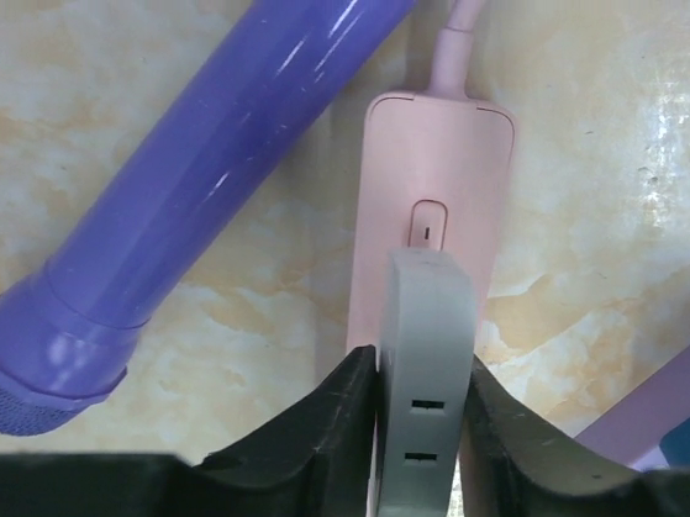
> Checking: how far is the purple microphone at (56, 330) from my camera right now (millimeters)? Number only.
165
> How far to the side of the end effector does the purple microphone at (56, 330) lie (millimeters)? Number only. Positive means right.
-111
